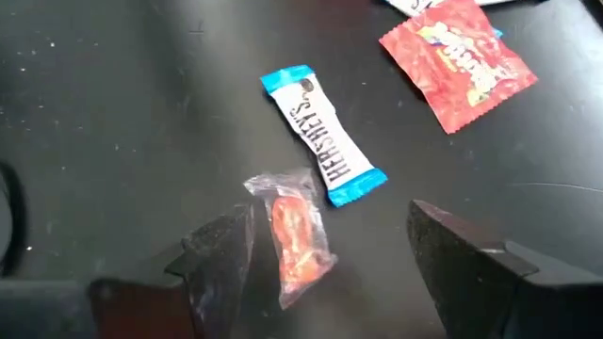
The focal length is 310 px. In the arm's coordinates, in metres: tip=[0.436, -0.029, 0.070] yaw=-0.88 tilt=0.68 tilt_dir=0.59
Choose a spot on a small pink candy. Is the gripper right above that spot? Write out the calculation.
Small pink candy: pixel (297, 234)
Where the gripper would land: (309, 237)
Offset right in the picture ≈ -0.007 m
Offset up in the picture ≈ 0.002 m
Picture right, in the arm's axes = (cos(yaw), sin(yaw)) = (cos(-0.88), sin(-0.88)) = (0.637, -0.771)
Picture up, in the arm's axes = (-sin(yaw), cos(yaw)) = (0.771, 0.637)
Move = offset right × picture right + offset up × picture up = -0.007 × (0.637, -0.771) + 0.002 × (0.771, 0.637) = (-0.003, 0.007) m
New position = tip + move = (0.436, -0.029) + (-0.003, 0.007) = (0.433, -0.022) m
Distance to move = √((-0.003)² + 0.007²) = 0.008 m
Lined up (within 0.02 m)? 0.008 < 0.02, so yes
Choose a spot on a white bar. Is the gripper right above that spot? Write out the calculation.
White bar: pixel (324, 137)
Where the gripper would land: (309, 237)
Offset right in the picture ≈ 0.009 m
Offset up in the picture ≈ 0.058 m
Picture right, in the arm's axes = (cos(yaw), sin(yaw)) = (cos(-0.88), sin(-0.88)) = (0.637, -0.771)
Picture up, in the arm's axes = (-sin(yaw), cos(yaw)) = (0.771, 0.637)
Move = offset right × picture right + offset up × picture up = 0.009 × (0.637, -0.771) + 0.058 × (0.771, 0.637) = (0.050, 0.030) m
New position = tip + move = (0.436, -0.029) + (0.050, 0.030) = (0.486, 0.001) m
Distance to move = √(0.050² + 0.030²) = 0.058 m
Lined up (within 0.02 m)? 0.058 ≥ 0.02, so no
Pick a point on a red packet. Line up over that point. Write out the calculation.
Red packet: pixel (460, 57)
Where the gripper would land: (309, 237)
Offset right in the picture ≈ 0.104 m
Offset up in the picture ≈ 0.121 m
Picture right, in the arm's axes = (cos(yaw), sin(yaw)) = (cos(-0.88), sin(-0.88)) = (0.637, -0.771)
Picture up, in the arm's axes = (-sin(yaw), cos(yaw)) = (0.771, 0.637)
Move = offset right × picture right + offset up × picture up = 0.104 × (0.637, -0.771) + 0.121 × (0.771, 0.637) = (0.160, -0.003) m
New position = tip + move = (0.436, -0.029) + (0.160, -0.003) = (0.596, -0.032) m
Distance to move = √(0.160² + (-0.003)²) = 0.160 m
Already lined up (within 0.02 m)? 0.160 ≥ 0.02, so no
